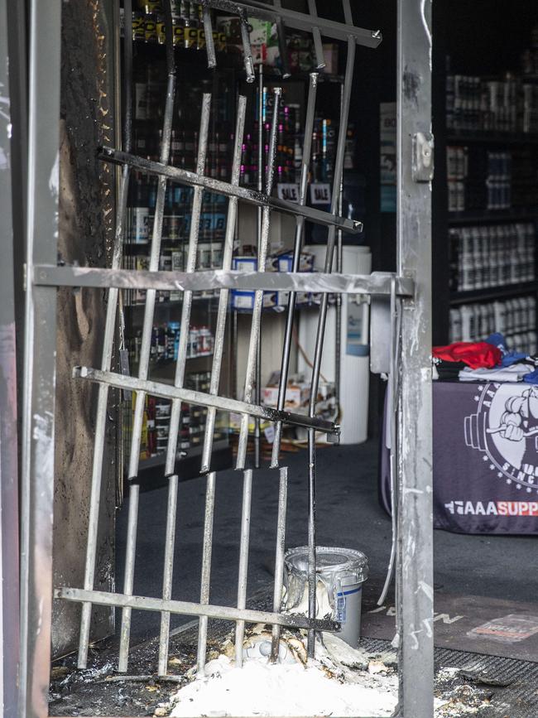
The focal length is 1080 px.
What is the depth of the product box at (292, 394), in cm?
745.5
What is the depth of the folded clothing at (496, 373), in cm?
539.5
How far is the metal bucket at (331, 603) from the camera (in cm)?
359.0
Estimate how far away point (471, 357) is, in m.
5.66
